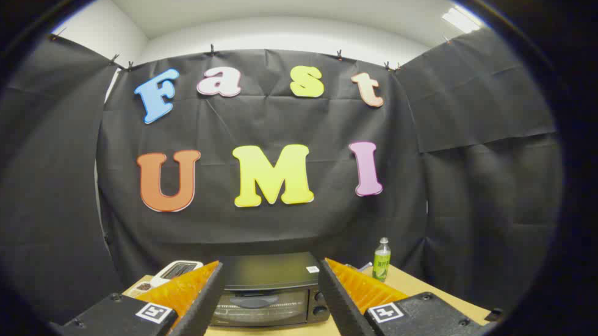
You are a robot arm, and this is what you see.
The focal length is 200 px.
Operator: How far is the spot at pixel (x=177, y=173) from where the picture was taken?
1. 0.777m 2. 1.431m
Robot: 1.
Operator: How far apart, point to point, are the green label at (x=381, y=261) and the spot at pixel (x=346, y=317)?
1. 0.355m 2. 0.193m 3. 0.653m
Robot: 3.
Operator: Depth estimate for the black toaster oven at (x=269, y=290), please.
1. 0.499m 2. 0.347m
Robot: 2.
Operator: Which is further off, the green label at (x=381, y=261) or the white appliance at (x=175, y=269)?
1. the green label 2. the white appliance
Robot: 1.
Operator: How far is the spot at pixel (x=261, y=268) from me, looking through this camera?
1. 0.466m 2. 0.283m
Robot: 1.
